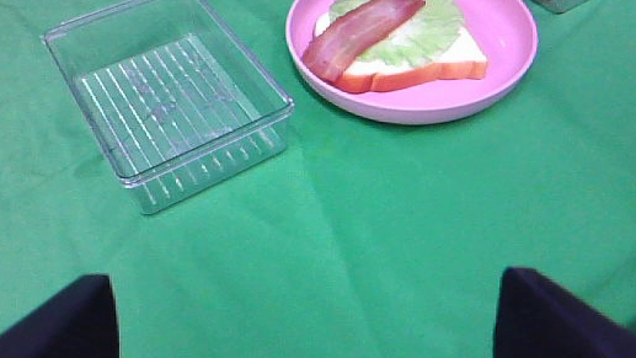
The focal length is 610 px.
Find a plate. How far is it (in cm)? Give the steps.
Location: (498, 20)
Edges: (287, 38), (536, 38)
Apparent size = 536 − 287 = 249 px
Real size ≈ 20.7 cm
Depth = focal length × real size ÷ apparent size = 610 × 20.7 ÷ 249 = 50.7 cm
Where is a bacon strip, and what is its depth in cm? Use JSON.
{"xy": [370, 21], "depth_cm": 52.2}
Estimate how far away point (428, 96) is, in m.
0.50
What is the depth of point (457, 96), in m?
0.50
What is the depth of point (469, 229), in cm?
42.2
